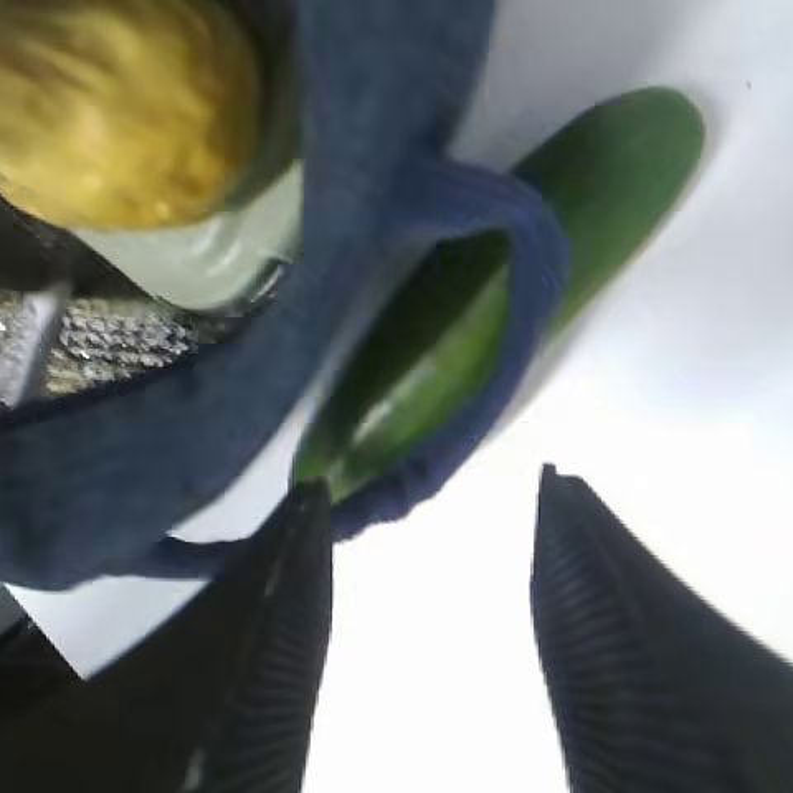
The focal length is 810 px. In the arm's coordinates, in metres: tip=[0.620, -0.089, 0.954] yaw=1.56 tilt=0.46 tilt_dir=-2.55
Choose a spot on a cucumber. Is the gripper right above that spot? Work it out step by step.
Cucumber: pixel (585, 199)
Spot straight below the gripper: (551, 416)
Offset right in the picture ≈ 0.013 m
Offset up in the picture ≈ 0.069 m
Picture right, in the arm's axes = (cos(yaw), sin(yaw)) = (cos(1.56), sin(1.56)) = (0.011, 1.000)
Picture up, in the arm's axes = (-sin(yaw), cos(yaw)) = (-1.000, 0.011)
Move = offset right · picture right + offset up · picture up = 0.013 · (0.011, 1.000) + 0.069 · (-1.000, 0.011) = (-0.069, 0.014) m
New position = tip + move = (0.620, -0.089) + (-0.069, 0.014) = (0.551, -0.075) m
Length of the move = √((-0.069)² + 0.014²) = 0.070 m
Lined up (within 0.02 m)? 0.070 ≥ 0.02, so no
